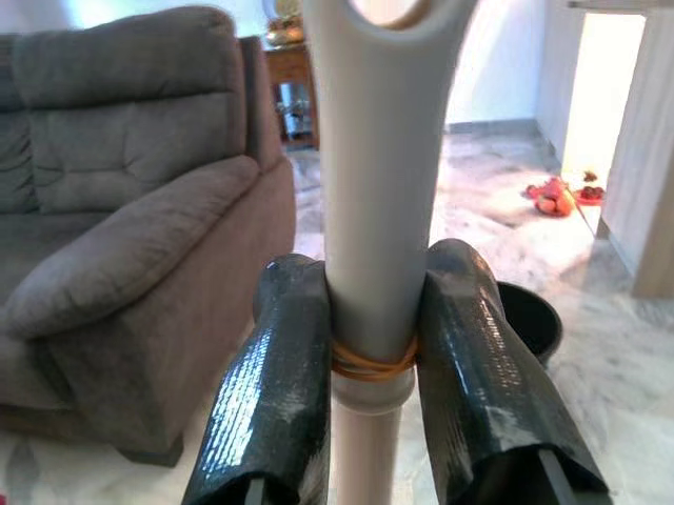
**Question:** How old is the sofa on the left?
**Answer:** The photo can't show that.

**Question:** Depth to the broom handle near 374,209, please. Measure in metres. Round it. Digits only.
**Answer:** 0.07

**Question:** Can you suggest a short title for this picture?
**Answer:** Gripping a Pole at Home

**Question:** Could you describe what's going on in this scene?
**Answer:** Two shiny dark gripper fingers hold a pale pole upright in the middle of the view. Behind it is a home interior with a marble-look floor, a padded grey-brown sofa on the left and a wooden cabinet further back. Some red and orange items sit on the floor near a bright doorway on the right.

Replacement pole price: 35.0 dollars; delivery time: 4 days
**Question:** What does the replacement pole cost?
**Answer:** The replacement pole costs 35.0 dollars.

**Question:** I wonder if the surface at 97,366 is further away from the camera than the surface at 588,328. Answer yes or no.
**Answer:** No.

